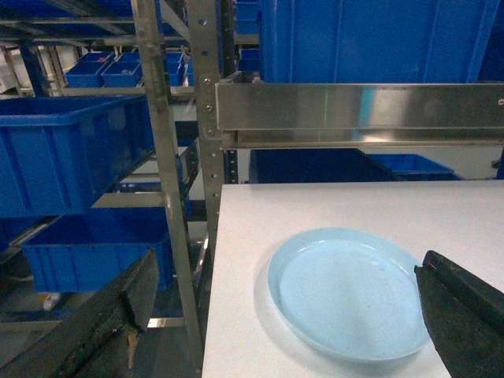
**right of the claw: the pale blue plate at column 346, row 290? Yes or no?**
yes

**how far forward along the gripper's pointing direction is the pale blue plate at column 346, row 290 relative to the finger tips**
17.5 centimeters

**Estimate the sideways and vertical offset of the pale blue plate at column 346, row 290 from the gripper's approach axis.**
right by 9.2 centimeters, then down by 20.2 centimeters

